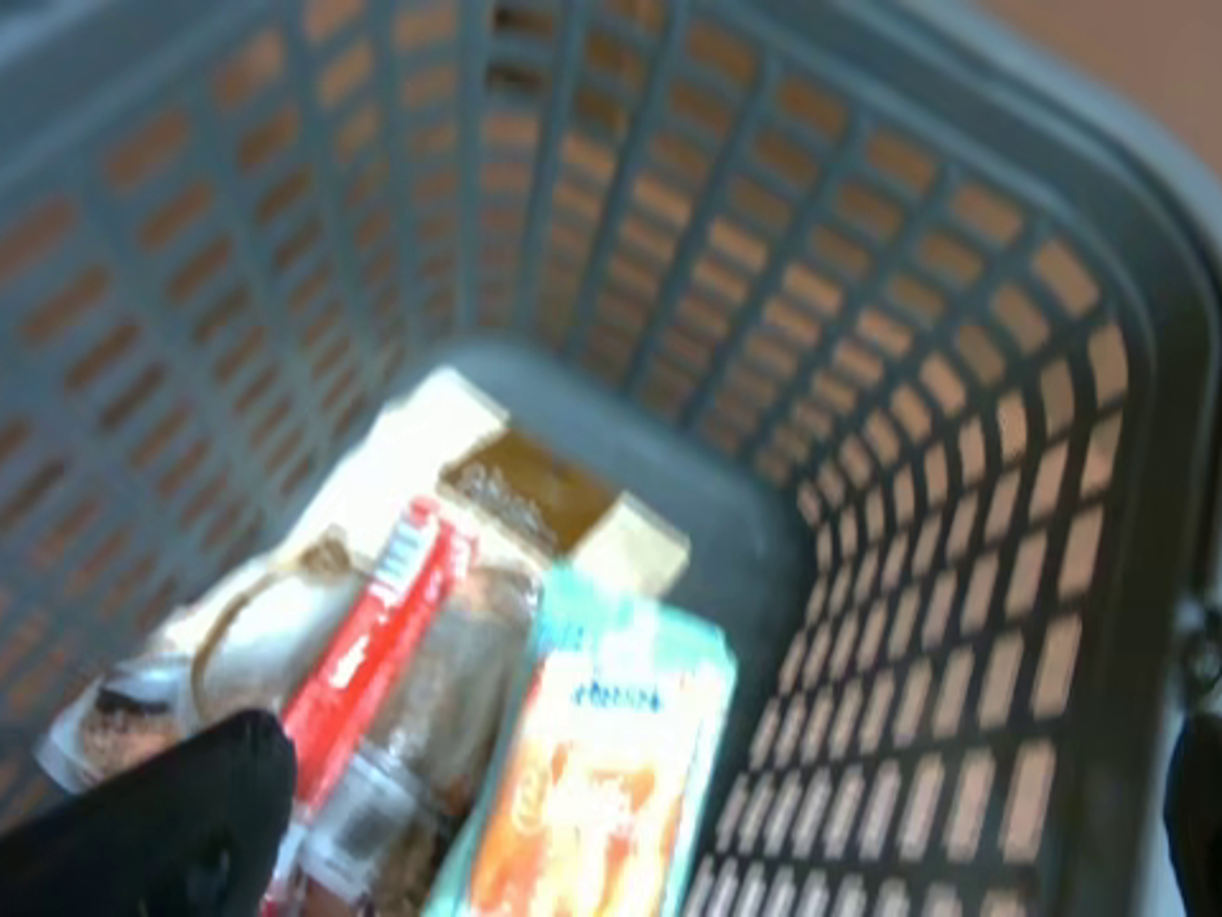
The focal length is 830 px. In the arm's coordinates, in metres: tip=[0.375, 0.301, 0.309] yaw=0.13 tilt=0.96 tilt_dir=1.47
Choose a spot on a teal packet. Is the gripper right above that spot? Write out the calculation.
Teal packet: at (571, 849)
Where the gripper would land: (539, 824)
Gap right in the image ~ 0.009 m
Gap up in the image ~ -0.006 m
Image right, in the arm's axes = (cos(yaw), sin(yaw)) = (cos(0.13), sin(0.13)) = (0.992, 0.130)
Image up, in the arm's axes = (-sin(yaw), cos(yaw)) = (-0.130, 0.992)
Move = gap right * image right + gap up * image up = 0.009 * (0.992, 0.130) + (-0.006) * (-0.130, 0.992) = (0.010, -0.005) m
Target = tip + move = (0.375, 0.301) + (0.010, -0.005) = (0.385, 0.296) m
Distance to move = sqrt(0.010**2 + (-0.005)**2) = 0.011 m
Lined up (within 0.02 m)? 0.011 < 0.02, so yes
